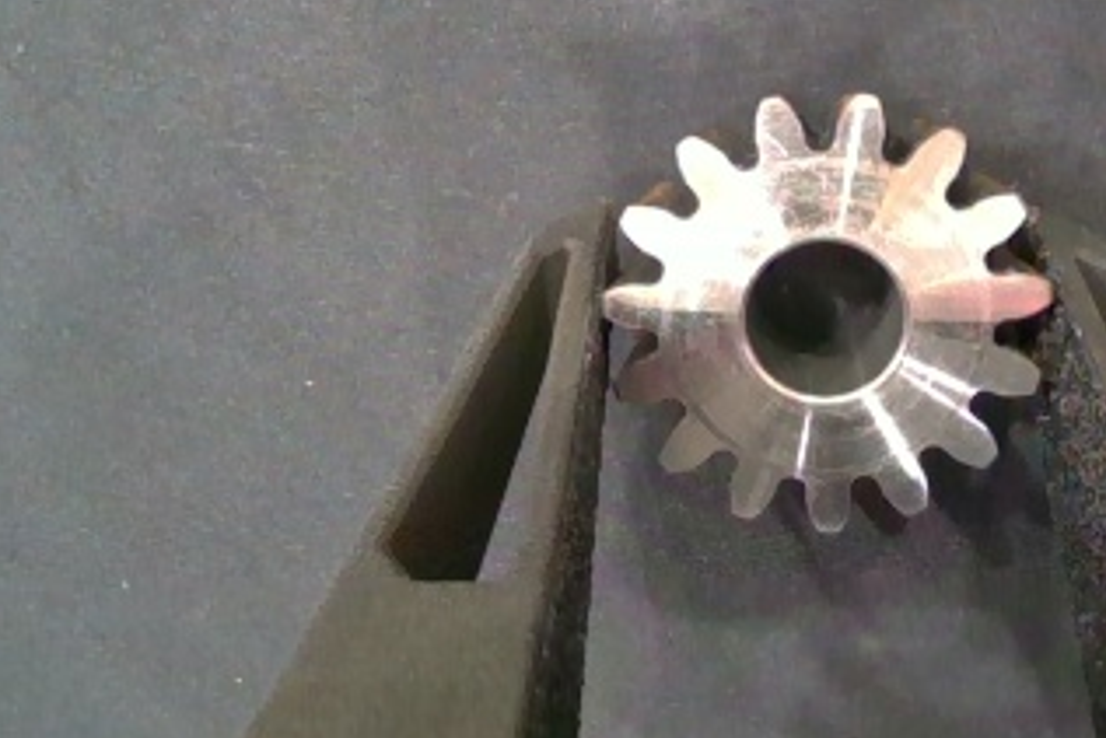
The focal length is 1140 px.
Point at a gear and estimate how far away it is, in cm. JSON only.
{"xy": [838, 403], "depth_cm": 10.6}
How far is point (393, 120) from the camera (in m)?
0.128
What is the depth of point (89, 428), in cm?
13.8
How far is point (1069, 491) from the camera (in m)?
0.107
